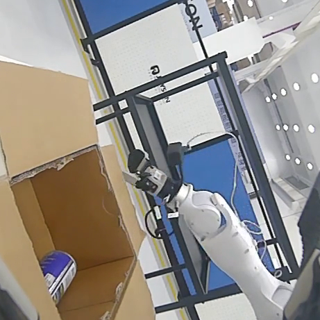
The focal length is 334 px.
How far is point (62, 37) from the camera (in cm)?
291.0
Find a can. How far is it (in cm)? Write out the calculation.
Location: (57, 271)
Edge pixels: (54, 250), (66, 290)
Size in the image = √((66 − 54)² + (290 − 250)²) = 42 px
Real size ≈ 7.0 cm
Depth = focal length × real size ÷ size in the image = 334 × 7.0 ÷ 42 = 55.7 cm
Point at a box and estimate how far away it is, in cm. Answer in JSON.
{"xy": [60, 199], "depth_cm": 64.5}
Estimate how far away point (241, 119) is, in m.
1.116
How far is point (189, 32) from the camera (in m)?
3.186
